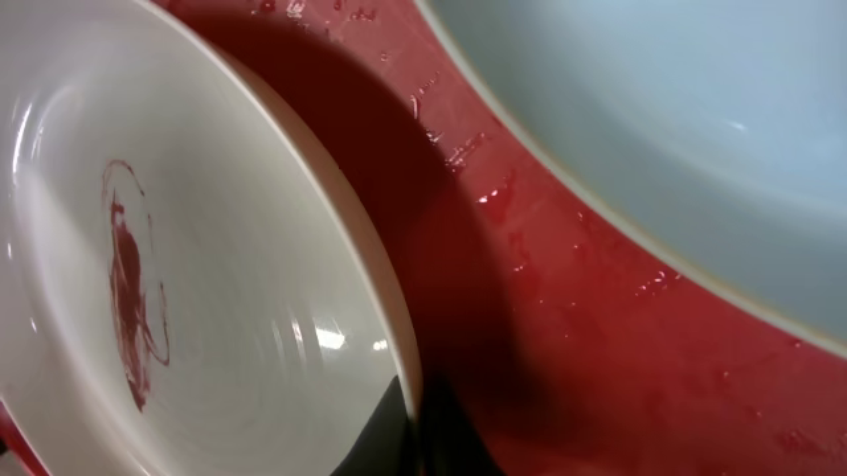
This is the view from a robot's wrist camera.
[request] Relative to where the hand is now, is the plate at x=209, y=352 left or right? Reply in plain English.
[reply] Should be left.
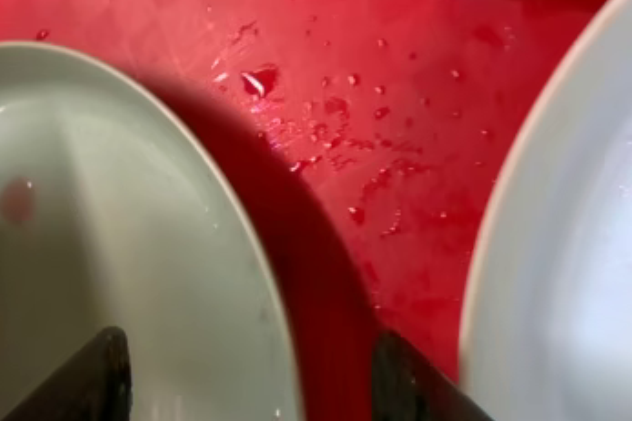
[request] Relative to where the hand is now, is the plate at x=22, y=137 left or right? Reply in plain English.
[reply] Should be left.
